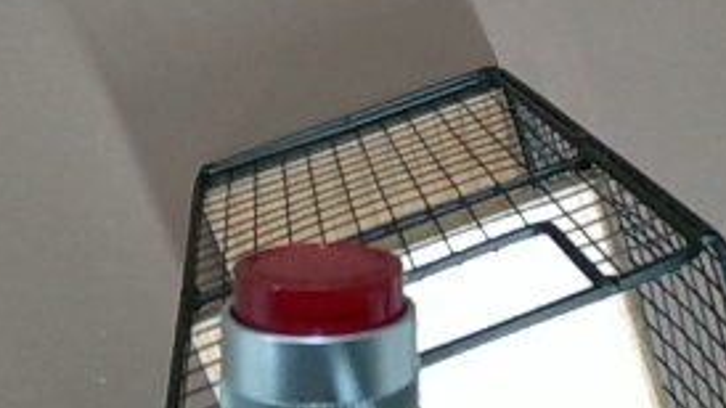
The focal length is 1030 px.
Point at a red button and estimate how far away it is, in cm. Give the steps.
Pixel: (290, 287)
Endpoints: (234, 290), (401, 290)
Size in pixels = 401 - 234 = 167 px
Physical size ≈ 2.2 cm
Distance = focal length · physical size / size in pixels = 1030 · 2.2 / 167 = 13.6 cm
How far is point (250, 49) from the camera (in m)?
0.489
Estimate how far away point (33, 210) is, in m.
0.494
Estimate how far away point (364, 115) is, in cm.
50.2
